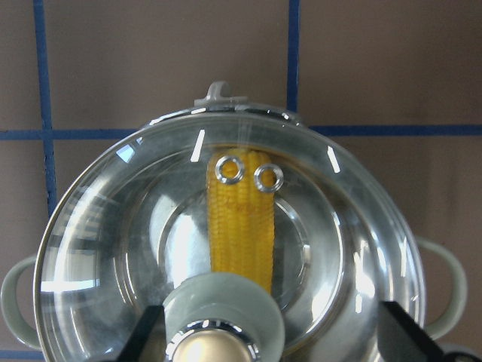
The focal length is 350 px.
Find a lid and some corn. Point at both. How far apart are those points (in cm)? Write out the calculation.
Lid: at (128, 233), depth ≈ 27.3 cm
Corn: at (239, 210), depth ≈ 24.7 cm
Offset across the image ≈ 9.0 cm
Depth offset = 27.3 − 24.7 = 2.6 cm
Total distance = √(offset across the image² + depth offset²) = √(9.0² + 2.6²) = 9.4 cm
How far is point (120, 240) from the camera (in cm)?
26.8
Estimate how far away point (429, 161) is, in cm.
32.8
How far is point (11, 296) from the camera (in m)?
0.24
